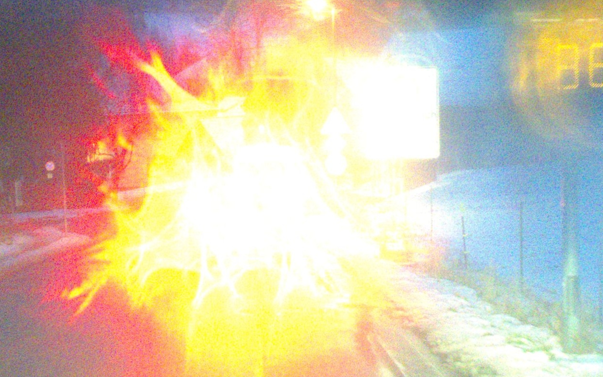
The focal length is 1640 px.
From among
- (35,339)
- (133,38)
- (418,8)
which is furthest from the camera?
(133,38)

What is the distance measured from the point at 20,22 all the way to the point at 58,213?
31.8m

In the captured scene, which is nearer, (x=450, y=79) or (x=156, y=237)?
(x=156, y=237)

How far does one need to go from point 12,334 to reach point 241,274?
30.7 ft

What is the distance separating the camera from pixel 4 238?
44848 mm

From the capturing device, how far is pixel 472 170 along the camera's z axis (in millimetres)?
28791

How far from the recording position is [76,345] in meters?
15.8

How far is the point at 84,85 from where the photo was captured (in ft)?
170

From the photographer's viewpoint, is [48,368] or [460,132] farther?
[460,132]

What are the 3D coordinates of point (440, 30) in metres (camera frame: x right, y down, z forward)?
(2.41, -2.74, 28.71)

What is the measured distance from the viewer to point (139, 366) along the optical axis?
13.8 metres

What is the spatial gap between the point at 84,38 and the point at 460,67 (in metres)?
23.3

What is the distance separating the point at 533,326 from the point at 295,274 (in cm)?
904

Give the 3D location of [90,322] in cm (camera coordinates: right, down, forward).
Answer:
(-229, 144, 1782)

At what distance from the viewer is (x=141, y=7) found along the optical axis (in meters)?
78.6

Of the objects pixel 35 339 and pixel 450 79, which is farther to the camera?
pixel 450 79

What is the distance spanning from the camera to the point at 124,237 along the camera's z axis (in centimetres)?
2581

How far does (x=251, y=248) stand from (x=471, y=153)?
497 centimetres

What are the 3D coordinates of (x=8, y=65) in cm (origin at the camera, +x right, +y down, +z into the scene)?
(-911, -380, 5100)

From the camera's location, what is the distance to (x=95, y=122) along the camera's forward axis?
49217 mm

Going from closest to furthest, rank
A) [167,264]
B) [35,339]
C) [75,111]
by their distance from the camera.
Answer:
[35,339]
[167,264]
[75,111]

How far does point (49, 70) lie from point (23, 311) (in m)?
27.1

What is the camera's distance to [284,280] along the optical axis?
25.7 metres
